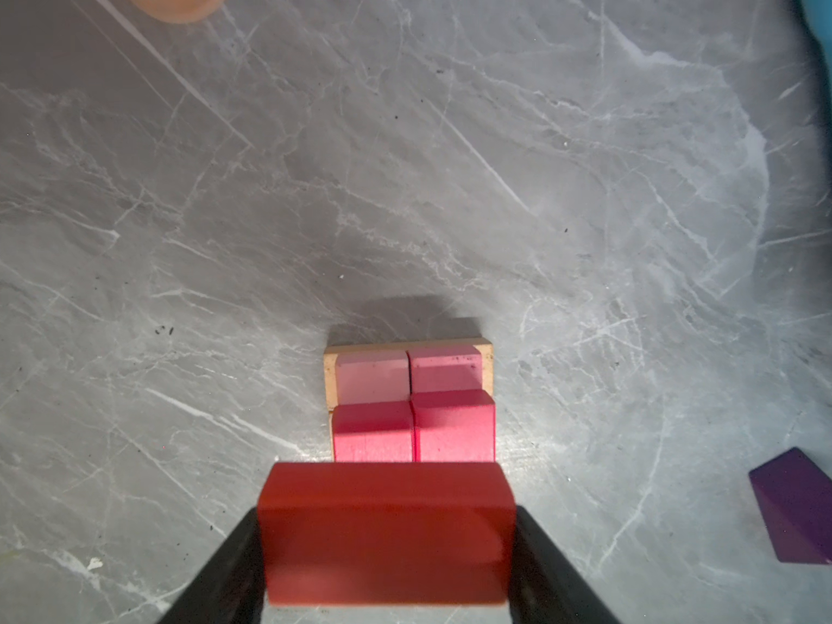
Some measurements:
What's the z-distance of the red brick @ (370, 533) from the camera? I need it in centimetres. ~8.5 cm.
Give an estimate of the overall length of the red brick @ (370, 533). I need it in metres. ~0.059 m.
